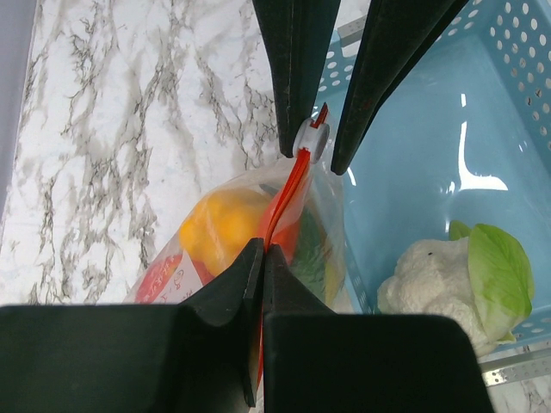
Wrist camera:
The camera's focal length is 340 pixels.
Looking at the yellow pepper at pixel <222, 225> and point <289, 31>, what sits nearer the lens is point <289, 31>.
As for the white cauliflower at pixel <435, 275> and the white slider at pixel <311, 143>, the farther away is the white cauliflower.
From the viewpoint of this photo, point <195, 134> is 40.6 centimeters away.
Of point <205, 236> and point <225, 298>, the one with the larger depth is point <205, 236>.
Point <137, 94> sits 43.7 centimeters from the camera.
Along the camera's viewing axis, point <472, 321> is 20.6 centimeters out.
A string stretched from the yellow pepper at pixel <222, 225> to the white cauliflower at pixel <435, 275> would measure 15.0 centimeters.
